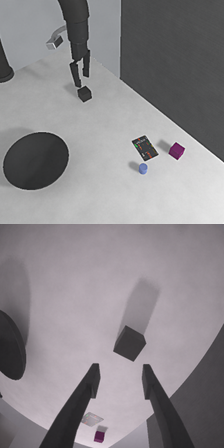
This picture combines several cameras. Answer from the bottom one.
(1) Measure the card at pixel x=91, y=419 to the block at pixel x=129, y=343, straight line. (Unit: metres) Just the number.
Solution: 0.311
(2) how far is it the bowl at pixel x=4, y=343 to the spot at x=197, y=243
(Unit: metres) Just the number.
Solution: 0.530
(3) What's farther from the viewpoint: the card at pixel x=91, y=419 or the spot at x=106, y=304?
Solution: card at pixel x=91, y=419
(4) Between the spot at x=189, y=226 and the spot at x=216, y=308, how far is it? (Unit: metres) Just the number.
Solution: 0.174
(5) Estimate depth: the spot at x=189, y=226. (Unit: metres) Just the number.
Solution: 0.135
(6) What's the distance to the bowl at pixel x=4, y=343 from the camera position? (Unit: metres) Just the number.
Solution: 0.276
(7) For the block at pixel x=129, y=343 and the spot at x=136, y=412, which is farther from the camera?
Solution: spot at x=136, y=412
